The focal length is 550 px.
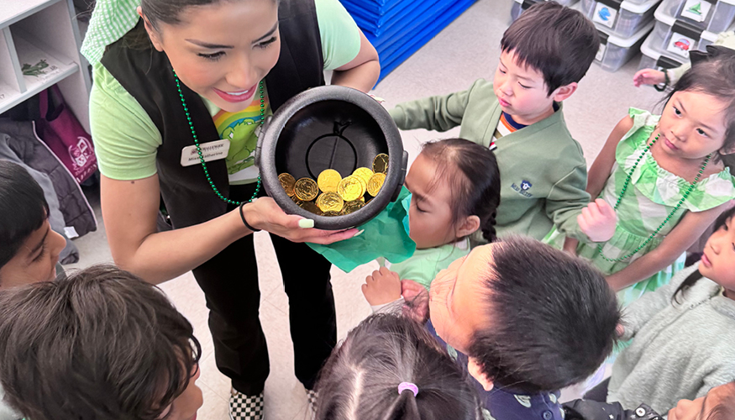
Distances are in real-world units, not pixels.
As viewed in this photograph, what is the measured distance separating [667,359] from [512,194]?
1.70ft

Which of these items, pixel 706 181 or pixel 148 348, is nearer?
pixel 148 348

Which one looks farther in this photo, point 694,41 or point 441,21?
point 441,21

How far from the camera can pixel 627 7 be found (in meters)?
2.54

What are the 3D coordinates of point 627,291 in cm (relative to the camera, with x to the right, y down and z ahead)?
(75, 24, 158)

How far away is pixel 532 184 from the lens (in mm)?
1405

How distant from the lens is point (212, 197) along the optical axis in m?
1.12

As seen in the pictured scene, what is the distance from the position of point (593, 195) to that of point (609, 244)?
18cm

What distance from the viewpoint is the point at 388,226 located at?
1067mm

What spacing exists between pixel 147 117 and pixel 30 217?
323 millimetres

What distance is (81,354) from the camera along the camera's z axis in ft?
2.48

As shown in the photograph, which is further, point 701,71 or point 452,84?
point 452,84

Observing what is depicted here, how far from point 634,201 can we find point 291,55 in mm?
1008

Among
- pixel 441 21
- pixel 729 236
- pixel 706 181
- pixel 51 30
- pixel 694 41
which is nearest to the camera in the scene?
pixel 729 236

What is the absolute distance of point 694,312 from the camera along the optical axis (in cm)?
120

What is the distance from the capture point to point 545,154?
1.39 m

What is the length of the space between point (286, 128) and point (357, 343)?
43 centimetres

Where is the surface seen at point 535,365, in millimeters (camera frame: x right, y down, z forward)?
(255, 236, 829)

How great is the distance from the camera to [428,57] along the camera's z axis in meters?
2.84

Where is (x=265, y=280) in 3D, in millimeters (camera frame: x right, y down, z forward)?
(-375, 257, 1998)

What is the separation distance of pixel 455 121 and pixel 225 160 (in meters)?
0.76

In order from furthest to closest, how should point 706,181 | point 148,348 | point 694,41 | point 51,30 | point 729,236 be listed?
point 694,41
point 51,30
point 706,181
point 729,236
point 148,348

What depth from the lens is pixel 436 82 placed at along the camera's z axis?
271 centimetres
